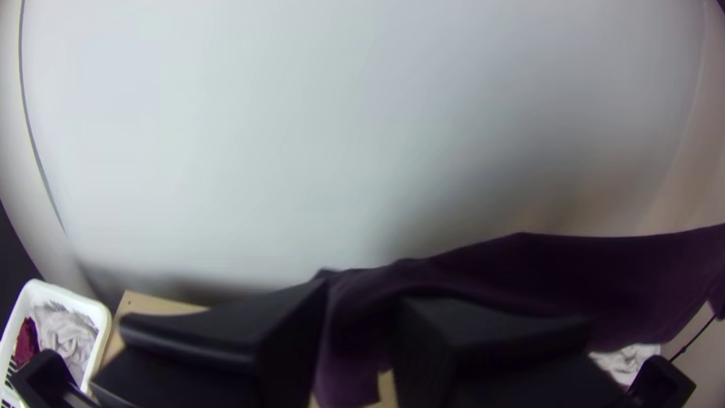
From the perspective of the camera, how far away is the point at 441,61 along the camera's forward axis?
35.5 centimetres

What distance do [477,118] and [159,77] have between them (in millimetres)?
509

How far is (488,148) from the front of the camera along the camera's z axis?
43.9 centimetres

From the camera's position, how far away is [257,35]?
0.32 m

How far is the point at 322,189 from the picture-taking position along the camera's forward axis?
45.9 centimetres

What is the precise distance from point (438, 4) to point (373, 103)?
7.03 inches

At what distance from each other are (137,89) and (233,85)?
7.28 inches

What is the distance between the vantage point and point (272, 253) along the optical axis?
528 millimetres

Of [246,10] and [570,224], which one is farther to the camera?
[570,224]

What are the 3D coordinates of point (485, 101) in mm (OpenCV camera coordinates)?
(194, -162, 392)

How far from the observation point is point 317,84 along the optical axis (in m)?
0.36

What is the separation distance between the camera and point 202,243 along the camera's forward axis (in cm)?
50.1

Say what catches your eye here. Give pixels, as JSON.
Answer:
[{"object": "t-shirt", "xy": [536, 282]}]

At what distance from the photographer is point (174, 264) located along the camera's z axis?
20.73 inches

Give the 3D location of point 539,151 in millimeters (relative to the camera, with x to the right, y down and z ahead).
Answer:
(332, -101, 447)

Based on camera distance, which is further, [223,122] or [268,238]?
[268,238]

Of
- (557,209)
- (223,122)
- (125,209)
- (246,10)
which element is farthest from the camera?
(557,209)

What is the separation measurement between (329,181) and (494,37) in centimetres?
35.1
